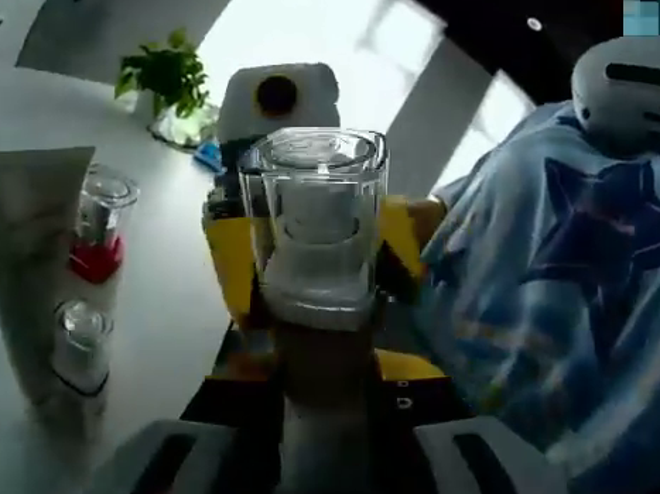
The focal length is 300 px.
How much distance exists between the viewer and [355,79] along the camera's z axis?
2249 millimetres

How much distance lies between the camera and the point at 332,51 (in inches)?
83.46

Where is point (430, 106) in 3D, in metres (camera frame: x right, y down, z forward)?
(0.918, -1.248, 2.387)

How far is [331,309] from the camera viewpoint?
8.2 centimetres

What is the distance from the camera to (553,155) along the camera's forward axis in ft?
0.450

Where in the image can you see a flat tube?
[30, 253]

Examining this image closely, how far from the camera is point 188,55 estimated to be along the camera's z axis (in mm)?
851

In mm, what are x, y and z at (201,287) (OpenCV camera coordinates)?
(-168, 56, 368)

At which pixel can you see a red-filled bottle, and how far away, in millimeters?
(101, 232), 120 millimeters

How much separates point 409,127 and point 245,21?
5.627 ft

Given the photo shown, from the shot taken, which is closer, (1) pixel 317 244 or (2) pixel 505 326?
(1) pixel 317 244

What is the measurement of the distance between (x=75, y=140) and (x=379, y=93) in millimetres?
2399

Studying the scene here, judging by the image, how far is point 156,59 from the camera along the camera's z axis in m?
0.773

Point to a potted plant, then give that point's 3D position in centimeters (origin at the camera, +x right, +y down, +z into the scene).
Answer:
[166, 76], at (-58.3, -58.8, 81.8)

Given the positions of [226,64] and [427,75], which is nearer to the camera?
[226,64]

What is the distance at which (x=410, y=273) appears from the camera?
0.083 metres

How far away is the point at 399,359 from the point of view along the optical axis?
10.0 centimetres

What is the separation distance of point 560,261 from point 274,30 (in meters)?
2.626

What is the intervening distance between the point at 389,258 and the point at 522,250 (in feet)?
0.349

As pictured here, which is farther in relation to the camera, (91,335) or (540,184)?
(540,184)

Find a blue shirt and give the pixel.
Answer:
(601, 288)

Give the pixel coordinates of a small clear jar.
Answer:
(81, 342)
